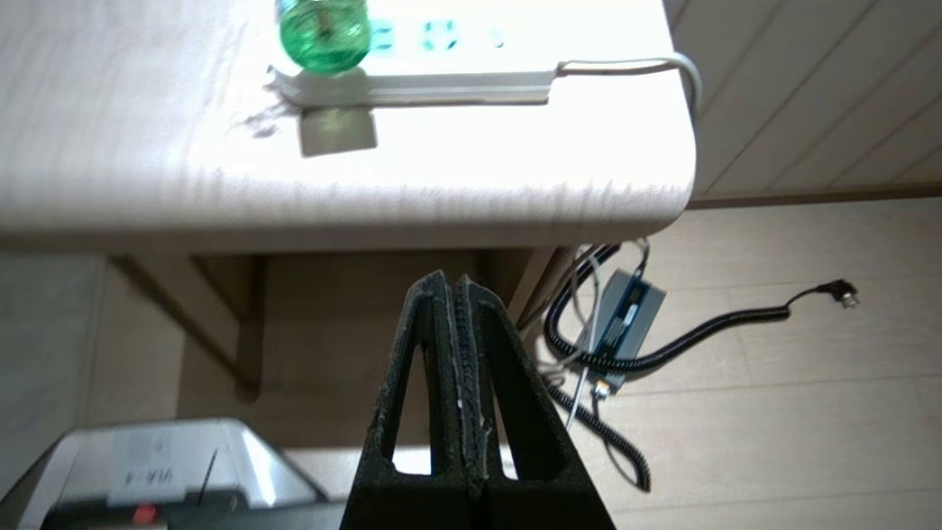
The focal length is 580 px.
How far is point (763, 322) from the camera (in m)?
1.219
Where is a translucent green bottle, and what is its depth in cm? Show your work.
Position in the image: (324, 27)
Edges: (280, 33), (370, 33)
Size in pixels = 370 - 280 = 90 px
True size: about 4.5 cm
Distance from the camera = focal length * true size / size in pixels = 580 * 4.5 / 90 = 29.0 cm
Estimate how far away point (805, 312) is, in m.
1.224
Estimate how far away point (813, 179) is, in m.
1.214
